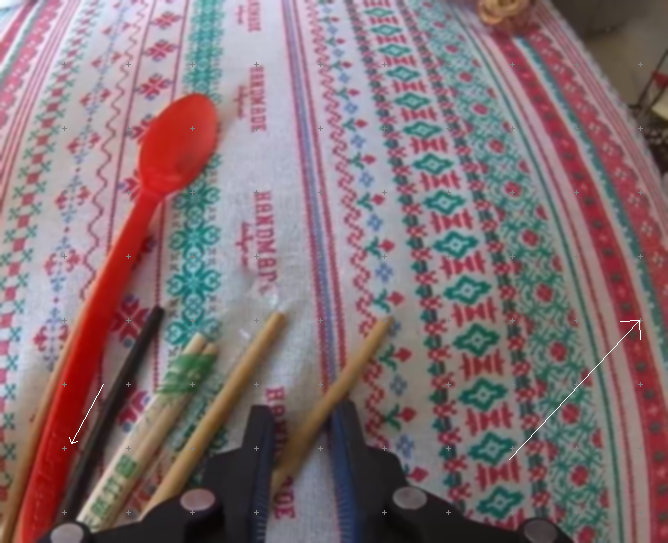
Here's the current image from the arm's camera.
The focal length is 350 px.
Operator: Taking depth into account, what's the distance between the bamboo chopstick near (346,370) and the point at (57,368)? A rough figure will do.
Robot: distance from the bamboo chopstick near (346,370) to the point at (57,368) is roughly 98 millimeters
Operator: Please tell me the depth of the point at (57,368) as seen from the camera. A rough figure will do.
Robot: The point at (57,368) sits 119 millimeters from the camera.
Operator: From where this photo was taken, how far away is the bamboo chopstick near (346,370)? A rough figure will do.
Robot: The distance between the lens and the bamboo chopstick near (346,370) is 129 millimeters.
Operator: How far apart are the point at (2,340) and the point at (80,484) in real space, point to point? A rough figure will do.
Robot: A string stretched from the point at (2,340) to the point at (80,484) would measure 66 millimeters.
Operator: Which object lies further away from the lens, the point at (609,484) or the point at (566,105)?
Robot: Between the point at (609,484) and the point at (566,105), the object deeper in the scene is the point at (566,105).
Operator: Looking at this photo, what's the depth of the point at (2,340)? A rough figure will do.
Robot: The point at (2,340) is at a depth of 127 millimeters.
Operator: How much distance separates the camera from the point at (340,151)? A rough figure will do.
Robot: The range from the camera to the point at (340,151) is 164 millimeters.
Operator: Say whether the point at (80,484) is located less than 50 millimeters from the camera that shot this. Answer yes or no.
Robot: no
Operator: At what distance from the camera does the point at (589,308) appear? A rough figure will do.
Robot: The distance from the camera to the point at (589,308) is 141 millimeters.
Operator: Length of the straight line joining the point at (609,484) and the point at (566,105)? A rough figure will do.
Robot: From the point at (609,484) to the point at (566,105) it is 178 millimeters.
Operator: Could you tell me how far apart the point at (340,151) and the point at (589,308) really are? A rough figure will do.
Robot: The distance of the point at (340,151) from the point at (589,308) is about 115 millimeters.
